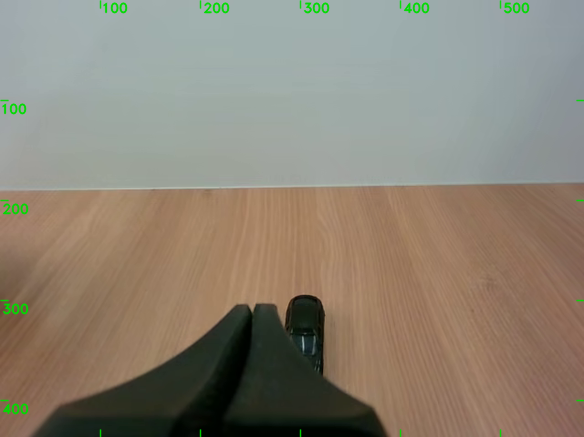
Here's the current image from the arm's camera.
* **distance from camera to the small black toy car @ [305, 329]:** 23.6 centimeters
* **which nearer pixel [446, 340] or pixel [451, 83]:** Pixel [446, 340]
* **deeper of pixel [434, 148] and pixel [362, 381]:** Pixel [434, 148]
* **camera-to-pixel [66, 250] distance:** 34.2 centimeters
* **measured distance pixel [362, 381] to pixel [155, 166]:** 32.7 centimeters
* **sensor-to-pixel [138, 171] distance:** 42.0 centimeters
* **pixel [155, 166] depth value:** 41.6 centimeters
